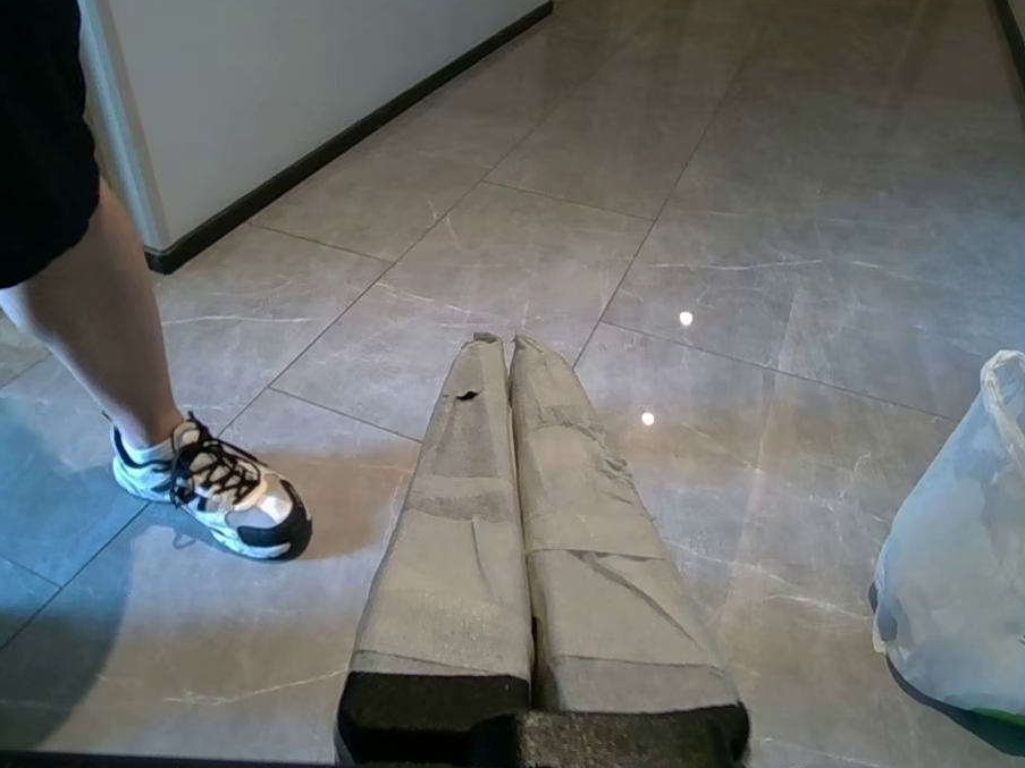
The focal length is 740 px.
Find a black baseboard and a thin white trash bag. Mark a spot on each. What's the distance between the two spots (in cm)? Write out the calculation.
Black baseboard: at (220, 225), depth ≈ 149.4 cm
Thin white trash bag: at (1017, 579), depth ≈ 70.2 cm
Difference across the image ≈ 112.7 cm
Depth difference = 149.4 - 70.2 = 79.2 cm
Total distance = √(difference across the image² + depth difference²) = √(112.7² + 79.2²) = 137.7 cm
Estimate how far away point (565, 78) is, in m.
2.283
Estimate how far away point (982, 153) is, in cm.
190.4
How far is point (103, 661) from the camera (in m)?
0.806
